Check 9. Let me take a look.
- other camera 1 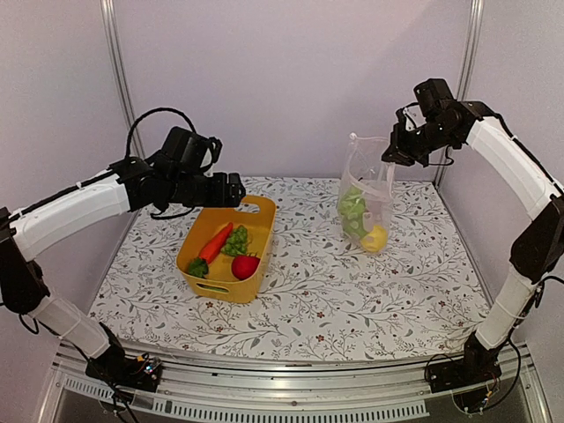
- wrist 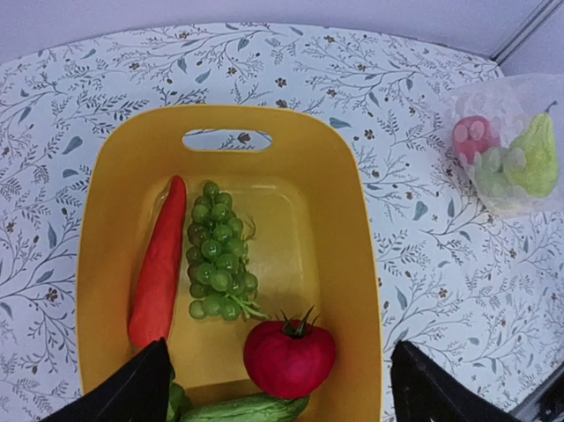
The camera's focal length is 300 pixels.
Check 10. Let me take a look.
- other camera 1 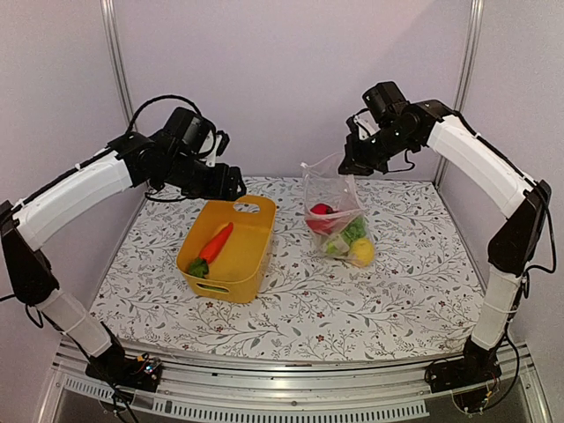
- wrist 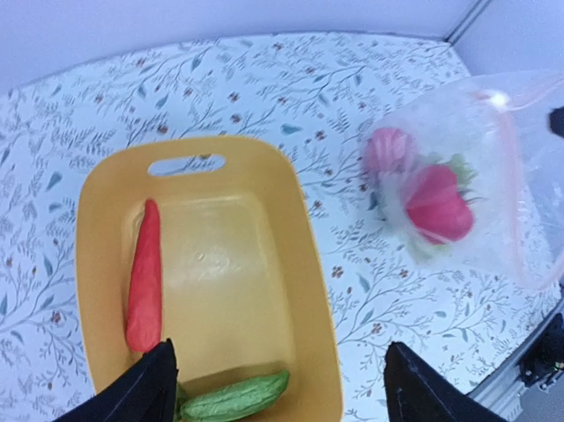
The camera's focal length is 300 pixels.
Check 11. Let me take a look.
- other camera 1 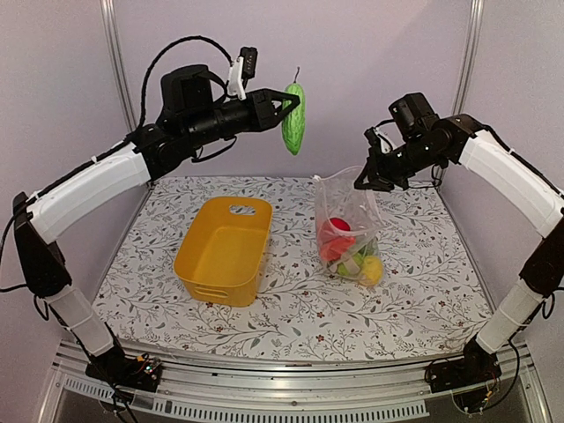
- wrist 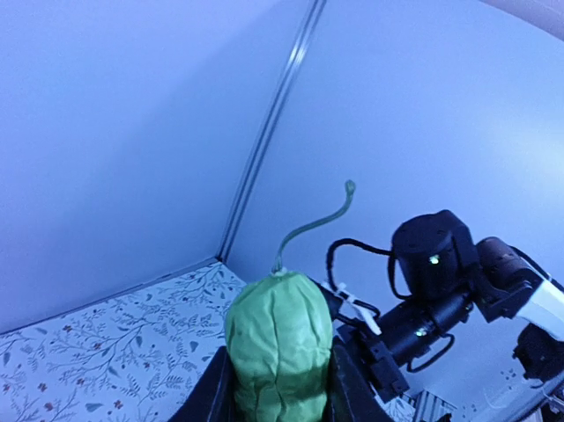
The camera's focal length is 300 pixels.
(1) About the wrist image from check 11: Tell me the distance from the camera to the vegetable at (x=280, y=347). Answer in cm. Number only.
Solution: 7.2
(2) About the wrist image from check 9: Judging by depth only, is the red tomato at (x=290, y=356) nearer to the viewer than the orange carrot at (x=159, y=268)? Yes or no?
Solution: yes
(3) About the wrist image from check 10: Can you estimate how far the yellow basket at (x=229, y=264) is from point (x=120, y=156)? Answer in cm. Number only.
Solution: 17.5
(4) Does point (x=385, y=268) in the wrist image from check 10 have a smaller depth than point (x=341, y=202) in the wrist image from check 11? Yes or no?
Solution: yes
